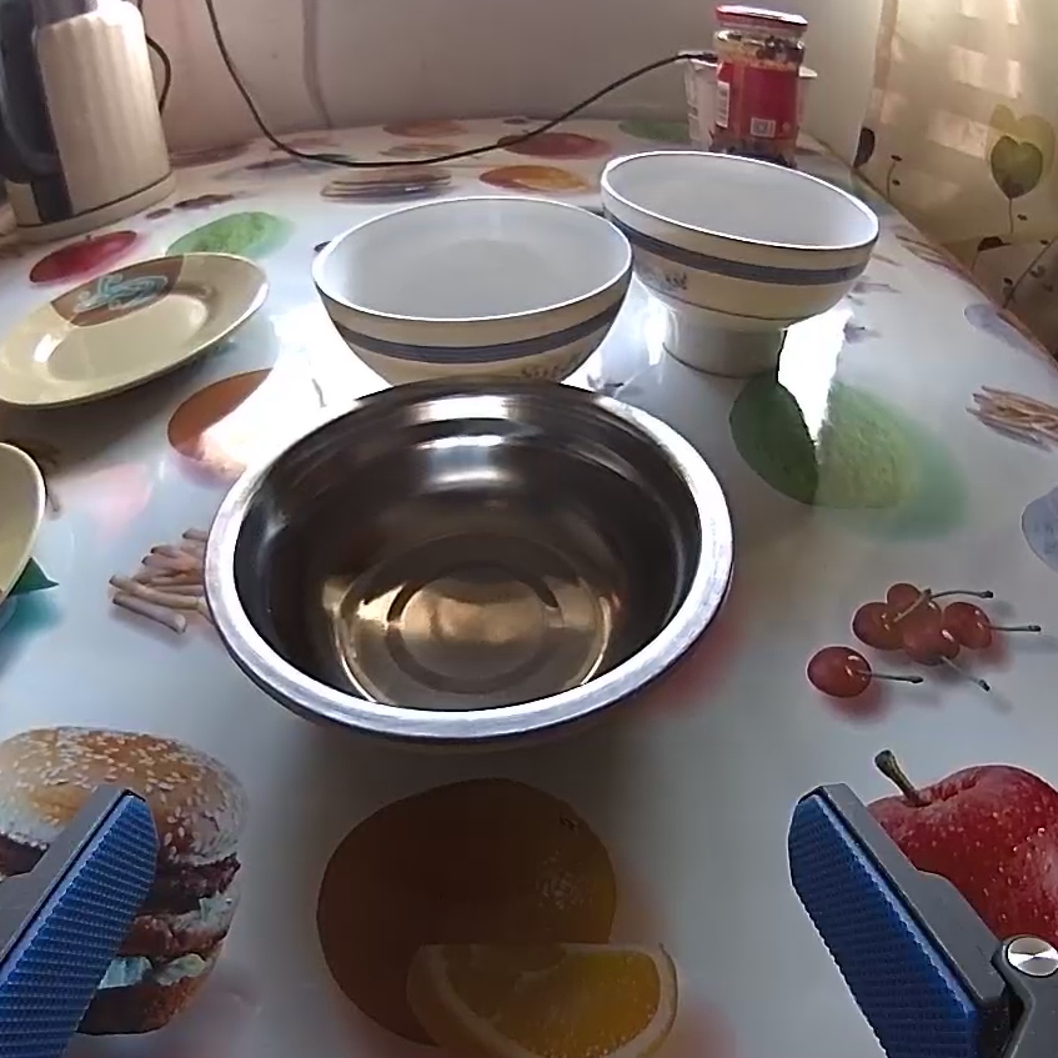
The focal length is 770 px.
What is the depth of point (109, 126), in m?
0.472
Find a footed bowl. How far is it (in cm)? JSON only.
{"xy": [738, 247], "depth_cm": 22.8}
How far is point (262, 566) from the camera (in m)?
0.193
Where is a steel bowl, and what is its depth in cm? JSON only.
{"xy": [470, 553], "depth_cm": 22.5}
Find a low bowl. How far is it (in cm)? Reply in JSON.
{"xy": [470, 291], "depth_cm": 28.2}
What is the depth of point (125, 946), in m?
0.149
